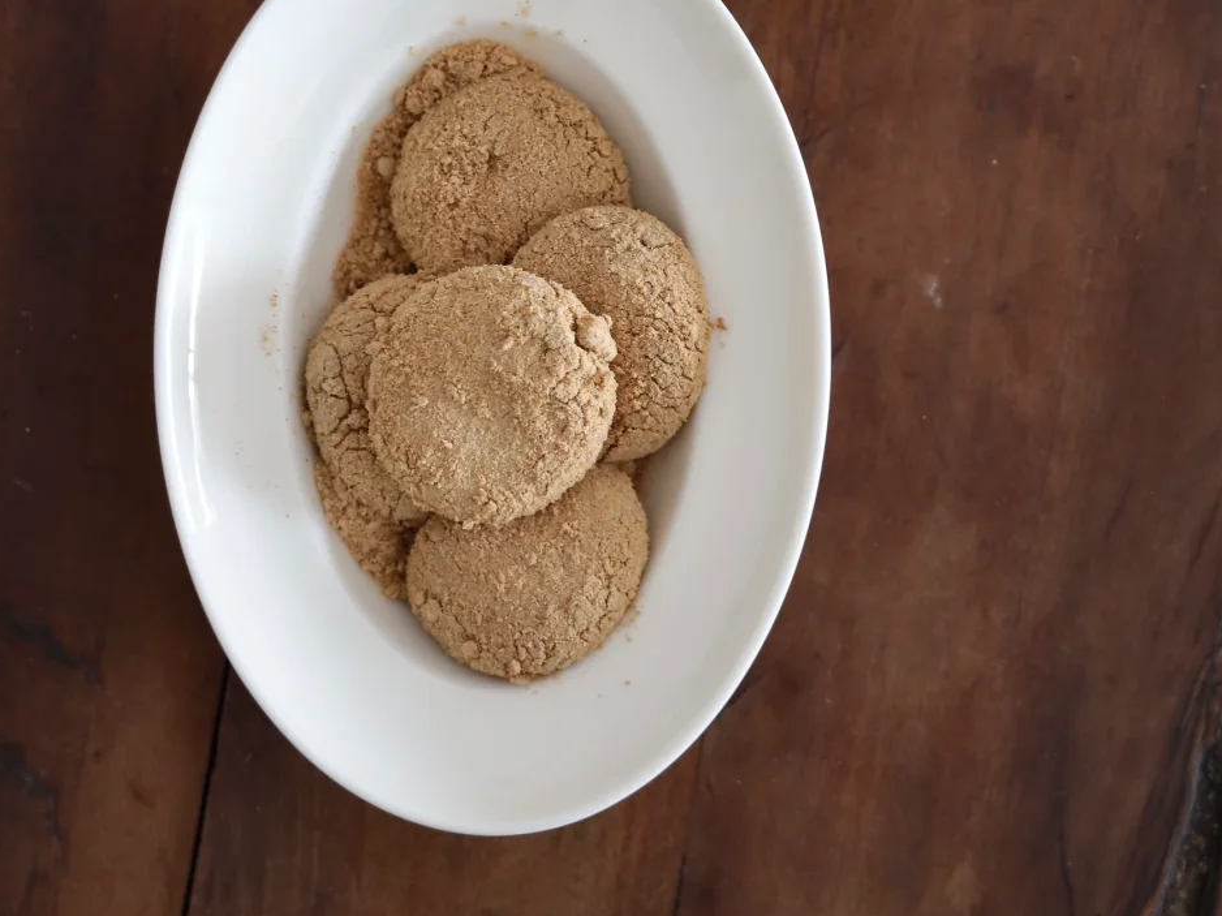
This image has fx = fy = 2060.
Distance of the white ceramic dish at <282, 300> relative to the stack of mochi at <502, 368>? around 6.2cm
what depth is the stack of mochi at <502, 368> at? around 41.9cm
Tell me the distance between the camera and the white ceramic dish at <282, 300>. around 45.4cm
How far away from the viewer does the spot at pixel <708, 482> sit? around 44.9cm
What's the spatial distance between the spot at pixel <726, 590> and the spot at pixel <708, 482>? around 2.3cm
